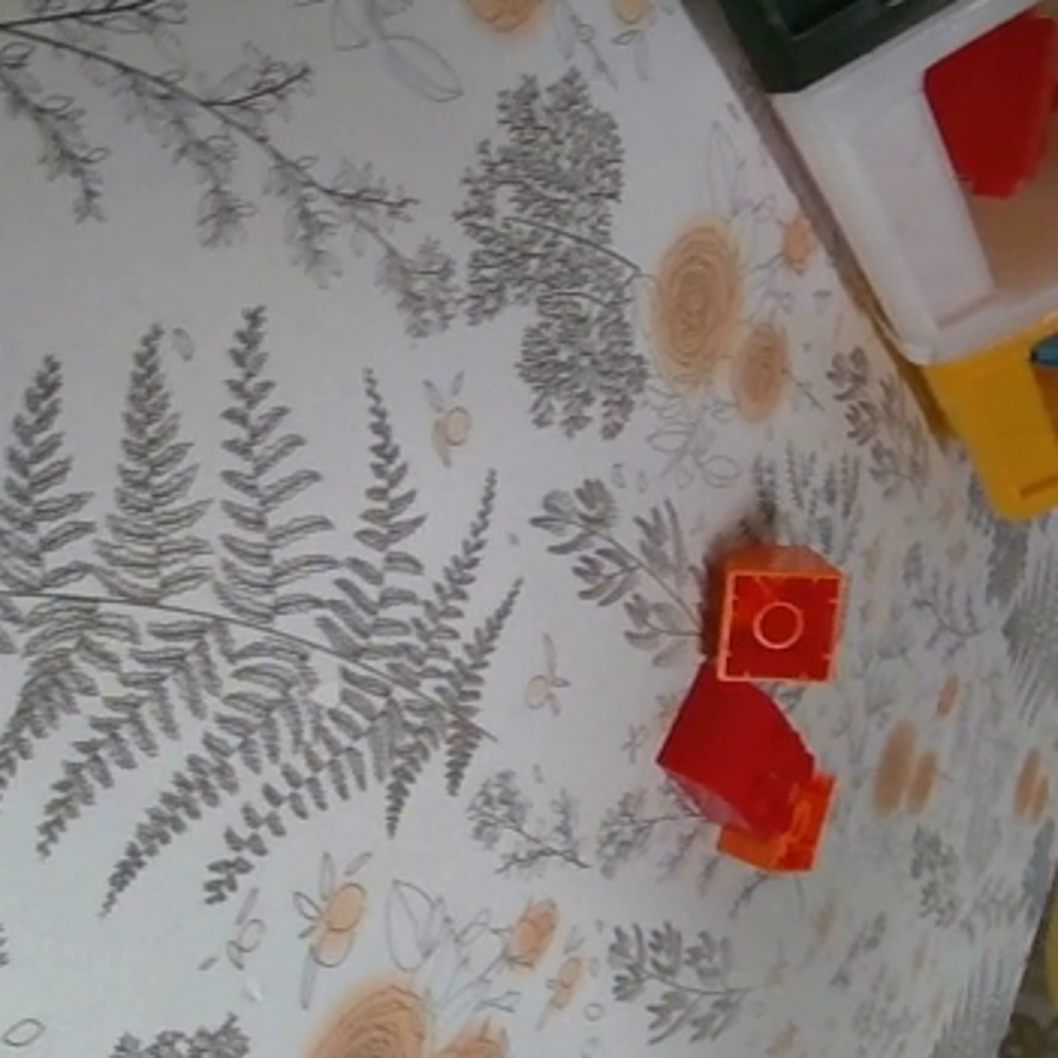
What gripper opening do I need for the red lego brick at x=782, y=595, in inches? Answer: 1.4 in
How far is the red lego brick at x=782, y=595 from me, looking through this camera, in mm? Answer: 320 mm
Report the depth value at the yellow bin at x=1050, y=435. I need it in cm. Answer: 39.2 cm
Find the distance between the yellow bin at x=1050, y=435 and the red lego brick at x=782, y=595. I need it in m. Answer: 0.140 m
